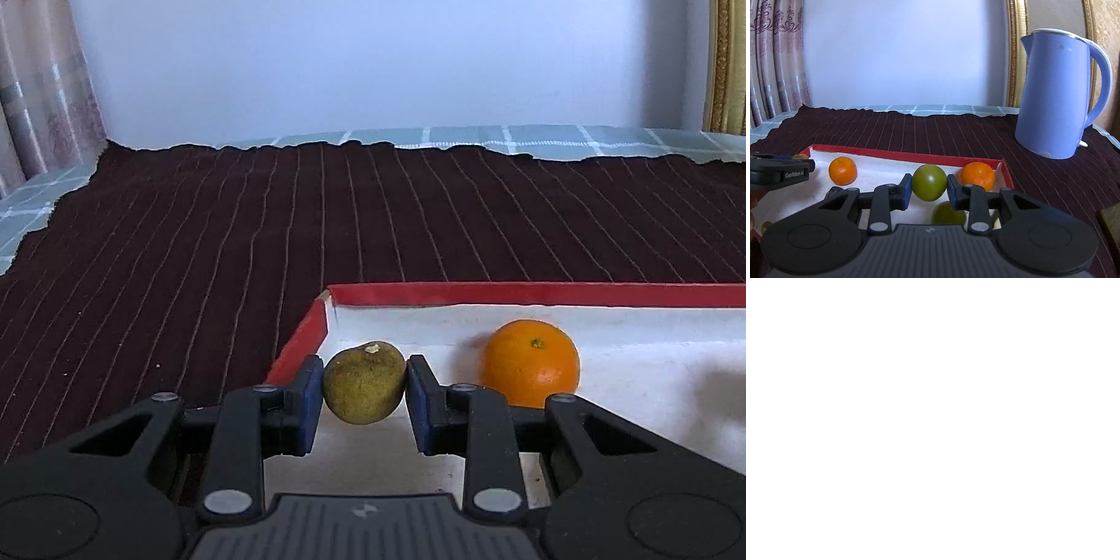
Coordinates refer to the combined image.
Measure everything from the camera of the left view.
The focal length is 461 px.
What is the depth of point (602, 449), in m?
0.077
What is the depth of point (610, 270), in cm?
24.7
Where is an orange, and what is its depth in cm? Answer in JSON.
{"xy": [528, 362], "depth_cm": 16.0}
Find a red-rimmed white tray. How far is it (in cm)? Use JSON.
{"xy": [551, 292], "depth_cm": 19.2}
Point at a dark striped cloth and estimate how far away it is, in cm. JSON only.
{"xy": [306, 215], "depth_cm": 34.6}
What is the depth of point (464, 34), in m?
0.644
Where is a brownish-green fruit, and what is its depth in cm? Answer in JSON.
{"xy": [365, 389], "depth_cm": 13.2}
